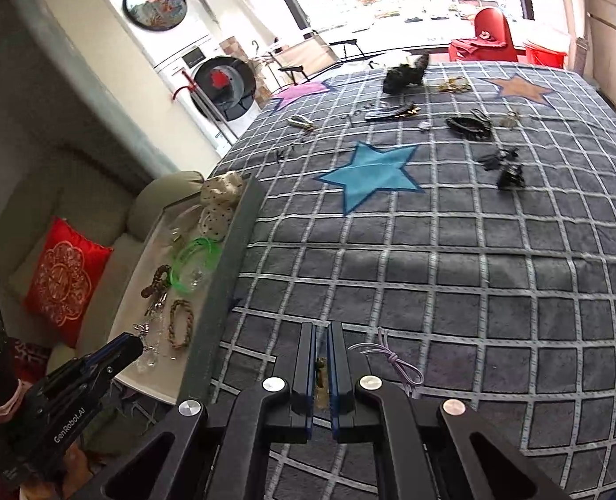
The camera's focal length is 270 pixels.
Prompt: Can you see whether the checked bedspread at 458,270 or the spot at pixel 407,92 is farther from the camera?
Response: the spot at pixel 407,92

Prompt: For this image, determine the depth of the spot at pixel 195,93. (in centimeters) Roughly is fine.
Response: 108 cm

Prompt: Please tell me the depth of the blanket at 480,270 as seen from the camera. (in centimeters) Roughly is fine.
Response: 18 cm

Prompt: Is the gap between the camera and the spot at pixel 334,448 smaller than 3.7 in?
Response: no

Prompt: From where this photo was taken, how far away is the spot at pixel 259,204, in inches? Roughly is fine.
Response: 14 in

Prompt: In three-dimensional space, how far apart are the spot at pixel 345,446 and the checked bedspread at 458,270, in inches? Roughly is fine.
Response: 6 in

